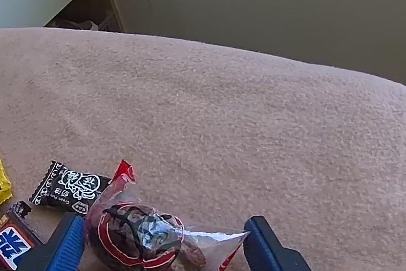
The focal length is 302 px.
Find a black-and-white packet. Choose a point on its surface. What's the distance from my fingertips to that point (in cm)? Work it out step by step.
Where the fingertips would meet: pixel (163, 224), depth ≈ 12.9 cm
Black-and-white packet: pixel (71, 188), depth ≈ 14.9 cm
Forward = object depth - fingertip depth = 14.9 - 12.9 = 2.0 cm
Right of the fingertips ≈ -4.7 cm
Down from the fingertips ≈ -1.2 cm
Straight-line distance = sqrt(forward^2 + right^2 + down^2) = sqrt(2.0^2 + (-4.7)^2 + (-1.2)^2) = 5.2 cm
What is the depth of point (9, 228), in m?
0.131
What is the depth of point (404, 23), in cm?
39.6
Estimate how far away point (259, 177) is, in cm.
14.1
